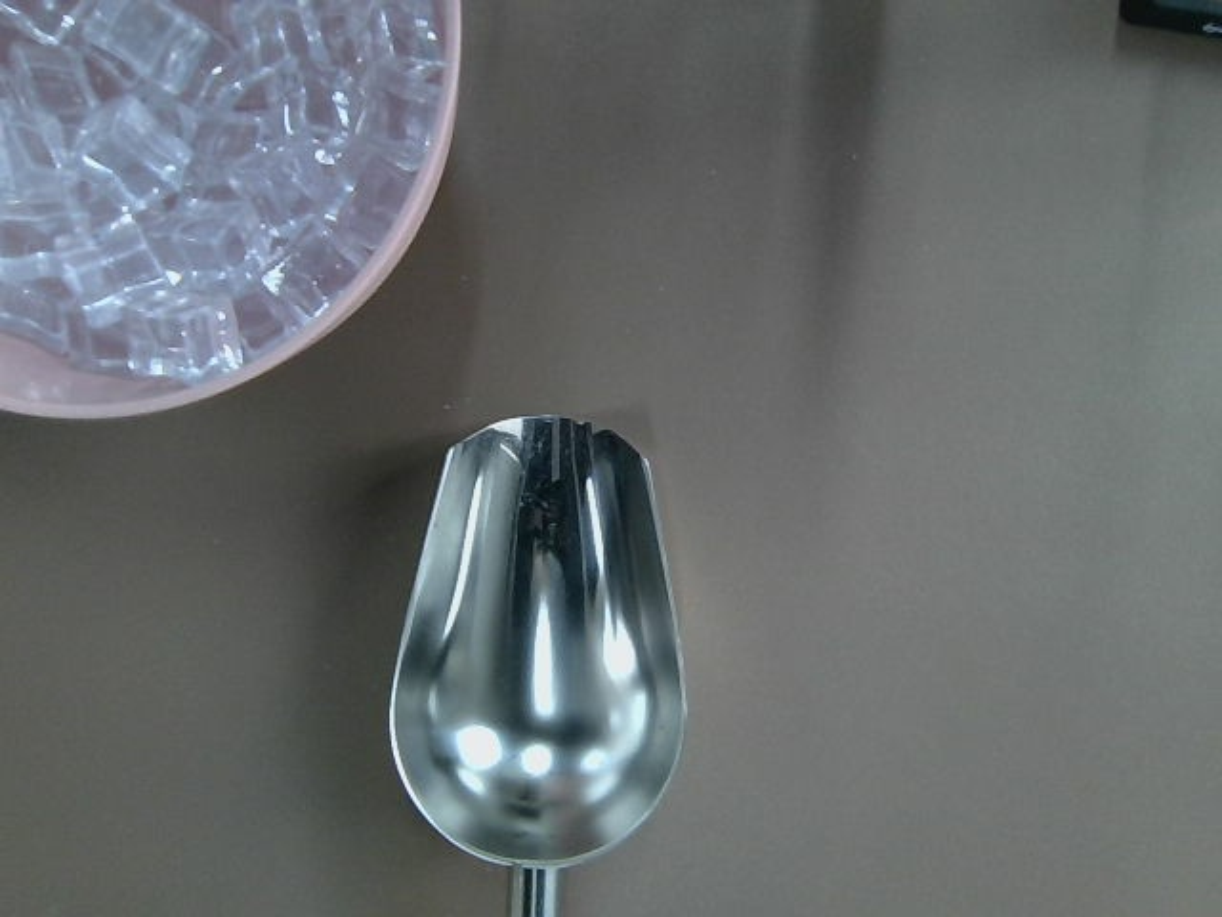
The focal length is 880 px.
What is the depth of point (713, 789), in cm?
33.3
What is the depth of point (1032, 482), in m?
0.32
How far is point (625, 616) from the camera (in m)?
0.31
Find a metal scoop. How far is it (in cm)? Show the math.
Position in the image: (537, 698)
Opposite edges: (509, 864), (589, 429)
Size in the image = √((589 - 509)² + (864 - 429)²) = 442 px
True size ≈ 14.7 cm
Distance from the camera = focal length × true size / size in the image = 880 × 14.7 / 442 = 29.3 cm
